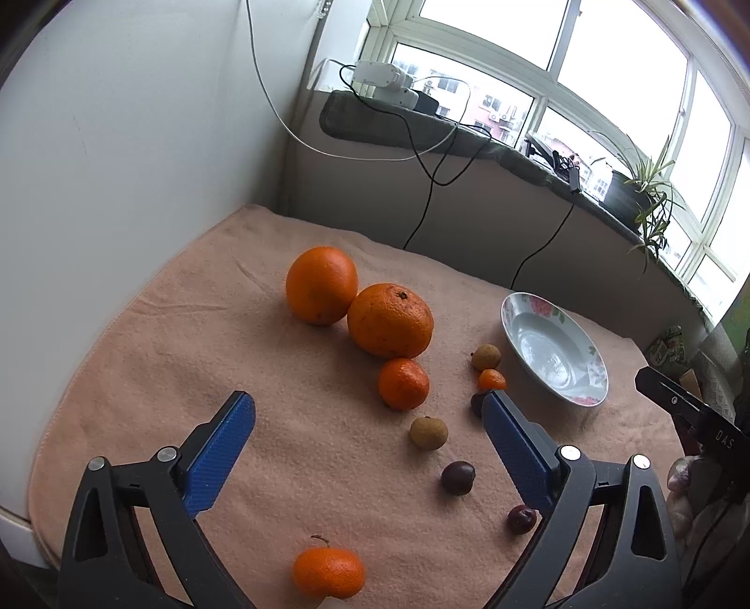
Give me the width of the mandarin near (403, 383), please. Tell me briefly.
The true width of the mandarin near (403, 383) is 3.9 cm.

Determine the distance from the tiny orange fruit near (491, 380) to the mandarin near (403, 383). Answer in a sentence.
Measured in 3D, the distance from the tiny orange fruit near (491, 380) to the mandarin near (403, 383) is 9.5 cm.

Say which is nearer to the lens: the tiny orange fruit near (491, 380) or the mandarin near (403, 383). Answer in a sentence.
Between the tiny orange fruit near (491, 380) and the mandarin near (403, 383), the one that comes first in depth is the mandarin.

